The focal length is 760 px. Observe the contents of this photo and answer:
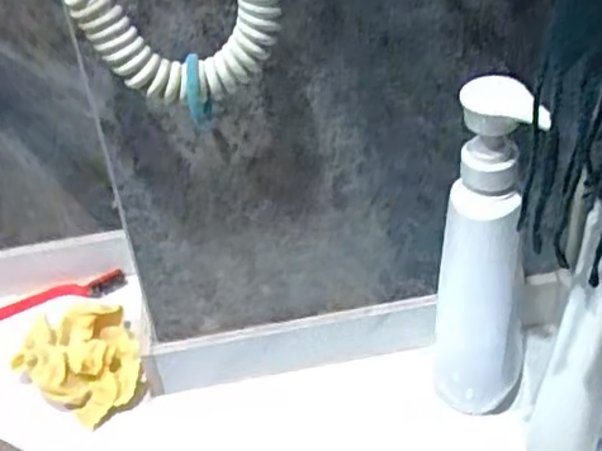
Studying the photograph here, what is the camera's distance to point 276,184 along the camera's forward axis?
538mm

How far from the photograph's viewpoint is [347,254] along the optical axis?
0.59 m

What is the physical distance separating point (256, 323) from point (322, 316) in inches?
2.08

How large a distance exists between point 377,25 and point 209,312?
258mm

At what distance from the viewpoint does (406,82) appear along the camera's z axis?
0.50 m

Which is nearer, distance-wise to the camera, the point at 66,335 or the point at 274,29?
the point at 274,29

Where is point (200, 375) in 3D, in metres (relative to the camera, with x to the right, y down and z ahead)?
(-0.081, 0.121, 0.618)

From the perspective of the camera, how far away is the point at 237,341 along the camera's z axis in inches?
23.92

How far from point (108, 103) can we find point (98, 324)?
0.23m

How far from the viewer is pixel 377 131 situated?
1.707 feet

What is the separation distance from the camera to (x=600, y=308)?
43.4cm

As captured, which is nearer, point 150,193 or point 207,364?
point 150,193

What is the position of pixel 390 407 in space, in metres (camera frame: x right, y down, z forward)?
(0.075, 0.151, 0.634)

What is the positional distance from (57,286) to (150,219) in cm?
23.7

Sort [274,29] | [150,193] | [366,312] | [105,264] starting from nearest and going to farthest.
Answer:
[274,29]
[150,193]
[366,312]
[105,264]

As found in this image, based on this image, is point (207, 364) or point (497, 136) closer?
point (497, 136)

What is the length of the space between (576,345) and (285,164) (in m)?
0.22

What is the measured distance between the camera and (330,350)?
24.68 inches

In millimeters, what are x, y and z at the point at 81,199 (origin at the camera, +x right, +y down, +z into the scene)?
(-201, -24, 705)

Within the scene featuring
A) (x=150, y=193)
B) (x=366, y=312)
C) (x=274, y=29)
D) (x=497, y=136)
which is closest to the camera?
(x=274, y=29)

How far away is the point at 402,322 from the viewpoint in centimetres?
62.0

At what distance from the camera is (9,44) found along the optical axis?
23.82 inches

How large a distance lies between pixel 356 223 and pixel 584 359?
0.19 m
